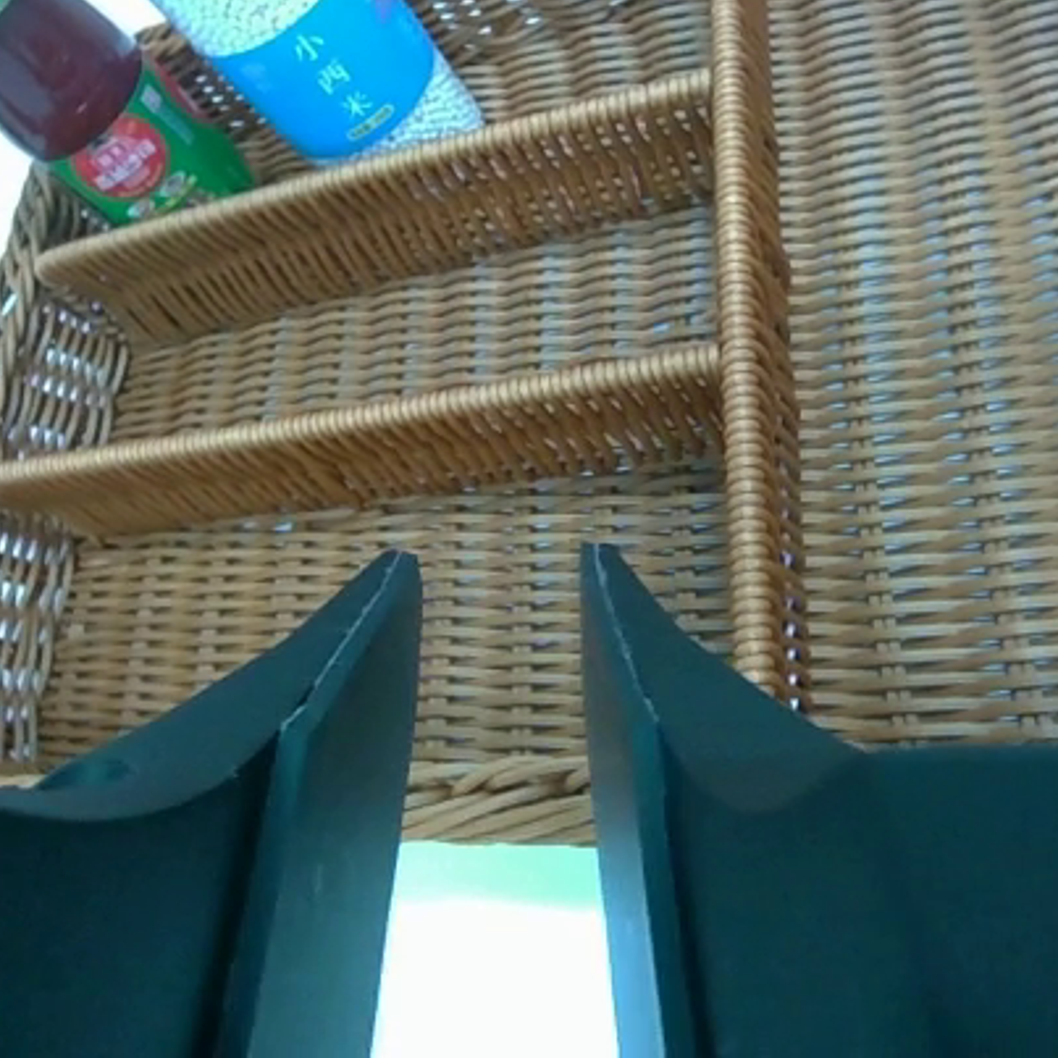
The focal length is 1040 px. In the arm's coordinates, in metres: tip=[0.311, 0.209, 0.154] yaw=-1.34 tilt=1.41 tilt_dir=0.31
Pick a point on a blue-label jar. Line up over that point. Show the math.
Blue-label jar: at (292, 9)
Where the gripper would land: (740, 747)
Error right in the picture ≈ -0.078 m
Error up in the picture ≈ 0.192 m
Picture right, in the arm's axes = (cos(yaw), sin(yaw)) = (cos(-1.34), sin(-1.34)) = (0.229, -0.973)
Picture up, in the arm's axes = (-sin(yaw), cos(yaw)) = (0.973, 0.229)
Move = error right × picture right + error up × picture up = -0.078 × (0.229, -0.973) + 0.192 × (0.973, 0.229) = (0.169, 0.120) m
Goal = tip + move = (0.311, 0.209) + (0.169, 0.120) = (0.480, 0.329) m
Length of the move = √(0.169² + 0.120²) = 0.207 m
Lined up before the move (within 0.02 m)? 0.207 ≥ 0.02, so no
